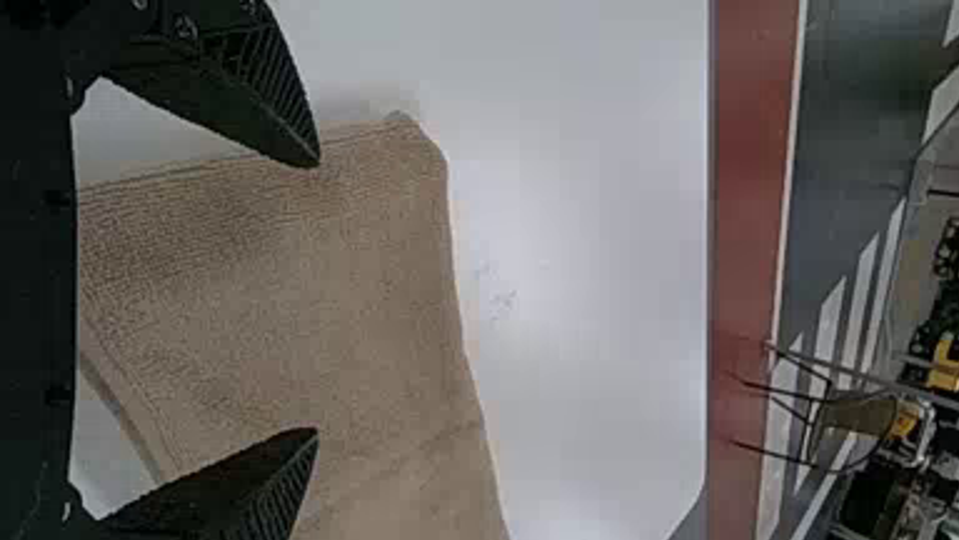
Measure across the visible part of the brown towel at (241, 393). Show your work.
True size ≈ 17.0 cm
Endpoints: (122, 414), (462, 355)
Size in the image = √((462 - 122)² + (414 - 355)²) = 345 px
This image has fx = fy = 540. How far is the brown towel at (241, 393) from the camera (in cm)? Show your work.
Depth = focal length · true size / size in the image = 540 · 17.0 / 345 = 26.6 cm
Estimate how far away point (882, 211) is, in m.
4.975
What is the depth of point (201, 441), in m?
0.235
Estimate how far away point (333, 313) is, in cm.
26.5
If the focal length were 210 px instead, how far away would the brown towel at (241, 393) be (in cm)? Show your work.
Depth = focal length · true size / size in the image = 210 · 17.0 / 345 = 10.3 cm
